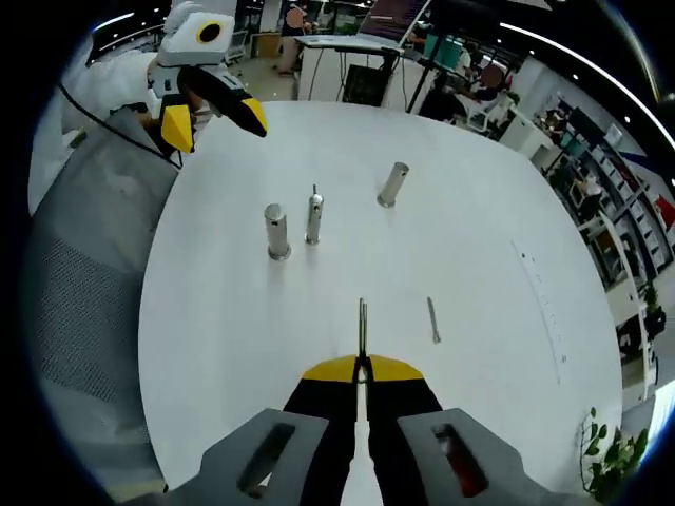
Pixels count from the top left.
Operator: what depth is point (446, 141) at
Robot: 48.0 centimeters
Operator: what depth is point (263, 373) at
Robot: 16.8 centimeters
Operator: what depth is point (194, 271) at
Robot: 19.8 centimeters
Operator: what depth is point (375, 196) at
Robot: 30.6 centimeters
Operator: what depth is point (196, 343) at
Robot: 16.4 centimeters
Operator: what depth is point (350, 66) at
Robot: 159.8 centimeters
